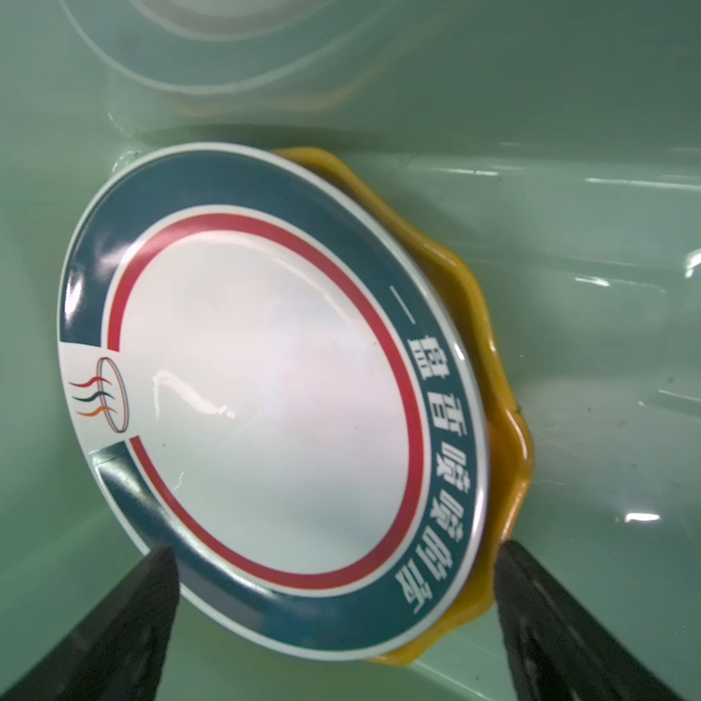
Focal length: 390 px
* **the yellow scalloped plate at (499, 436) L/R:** right
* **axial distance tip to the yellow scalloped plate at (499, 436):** 2.2 cm
